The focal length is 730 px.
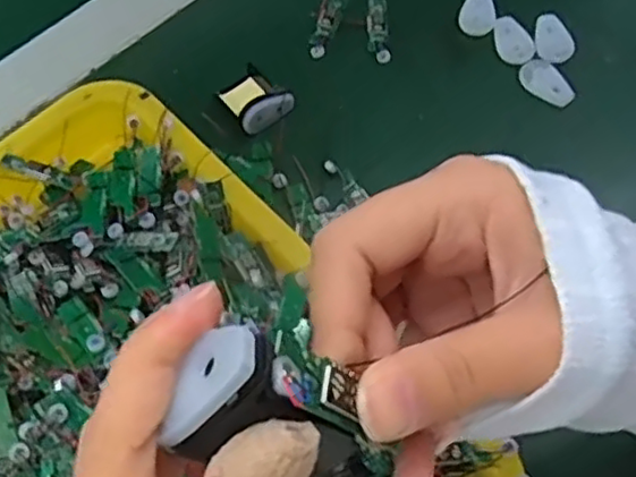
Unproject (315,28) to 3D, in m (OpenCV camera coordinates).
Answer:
(-0.002, -0.136, 0.481)

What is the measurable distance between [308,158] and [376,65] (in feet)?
0.267

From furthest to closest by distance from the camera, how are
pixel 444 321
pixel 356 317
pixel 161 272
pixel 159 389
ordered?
pixel 161 272
pixel 444 321
pixel 356 317
pixel 159 389

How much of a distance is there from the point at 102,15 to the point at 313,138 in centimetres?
17.2

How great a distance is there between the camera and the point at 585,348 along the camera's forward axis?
15.6cm

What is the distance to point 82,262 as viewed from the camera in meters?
0.369

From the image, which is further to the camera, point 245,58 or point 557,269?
point 245,58

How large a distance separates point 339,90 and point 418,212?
0.967ft

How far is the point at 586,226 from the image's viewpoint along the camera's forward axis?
17.0cm

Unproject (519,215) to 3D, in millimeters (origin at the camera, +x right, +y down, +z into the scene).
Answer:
(47, -5, 174)

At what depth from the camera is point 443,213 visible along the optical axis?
17.5 cm

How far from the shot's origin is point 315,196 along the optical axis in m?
0.420

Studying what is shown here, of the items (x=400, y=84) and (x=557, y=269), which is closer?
(x=557, y=269)

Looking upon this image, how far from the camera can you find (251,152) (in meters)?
0.435

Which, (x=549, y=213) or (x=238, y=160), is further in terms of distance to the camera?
(x=238, y=160)

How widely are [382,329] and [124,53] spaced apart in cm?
35.5

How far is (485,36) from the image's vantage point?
18.63 inches

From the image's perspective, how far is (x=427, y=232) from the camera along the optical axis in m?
0.175

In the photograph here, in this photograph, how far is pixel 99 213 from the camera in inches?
15.06

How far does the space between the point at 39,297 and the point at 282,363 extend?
0.818ft

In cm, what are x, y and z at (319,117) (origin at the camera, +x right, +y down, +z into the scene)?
(0.0, -7.4, 44.7)

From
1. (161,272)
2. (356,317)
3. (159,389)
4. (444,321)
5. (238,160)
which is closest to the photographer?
(159,389)

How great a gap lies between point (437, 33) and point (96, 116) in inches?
8.71
